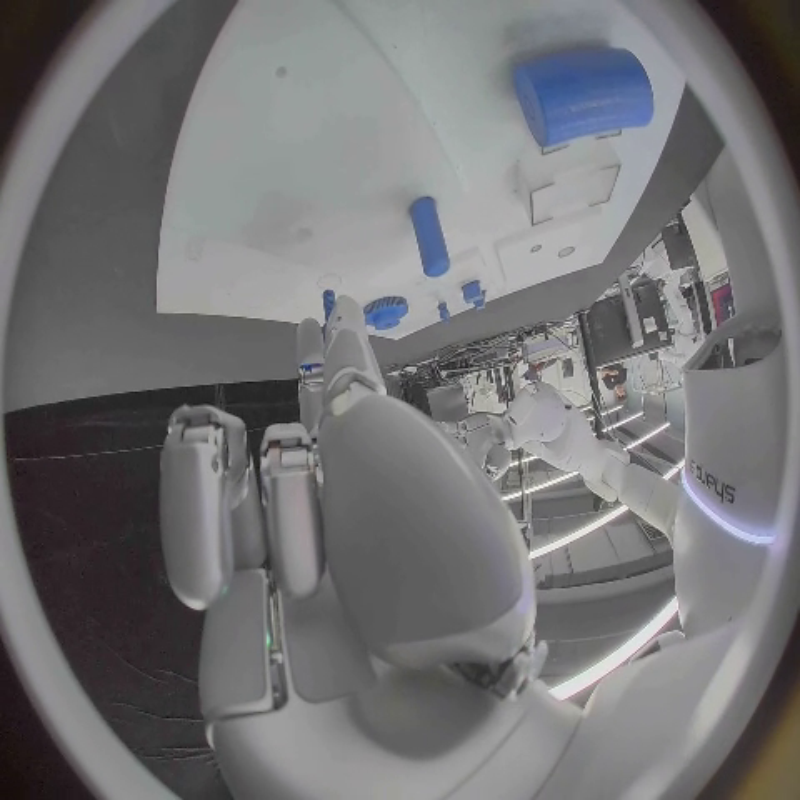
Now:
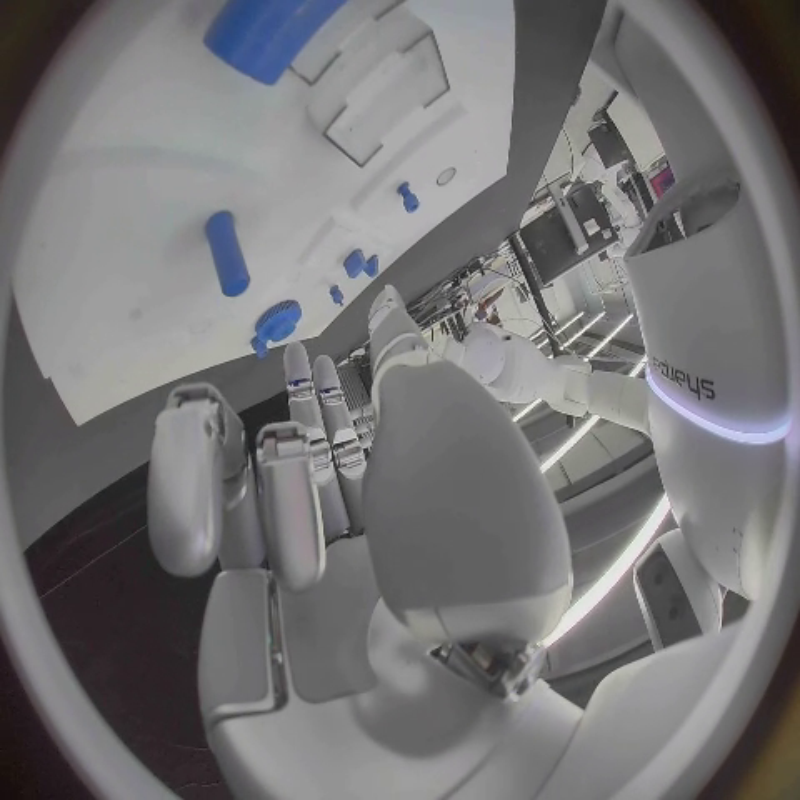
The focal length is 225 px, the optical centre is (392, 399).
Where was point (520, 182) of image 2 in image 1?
[608, 272]
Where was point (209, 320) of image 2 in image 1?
[338, 280]
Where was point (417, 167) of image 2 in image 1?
[553, 238]
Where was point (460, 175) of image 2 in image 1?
[574, 255]
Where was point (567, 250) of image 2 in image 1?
[623, 341]
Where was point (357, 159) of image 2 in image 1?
[534, 219]
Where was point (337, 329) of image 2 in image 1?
[415, 339]
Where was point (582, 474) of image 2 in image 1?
[587, 567]
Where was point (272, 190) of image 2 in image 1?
[461, 203]
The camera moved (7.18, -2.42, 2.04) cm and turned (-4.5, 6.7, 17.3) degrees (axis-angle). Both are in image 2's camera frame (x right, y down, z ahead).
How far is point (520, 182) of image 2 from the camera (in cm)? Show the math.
Match in image 1: (608, 272)
Lens distortion: too large to triangulate
Estimated depth ≈ 26.6 cm
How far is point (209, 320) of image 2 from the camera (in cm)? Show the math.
Match in image 1: (338, 280)
Lens distortion: too large to triangulate
Estimated depth ≈ 16.8 cm
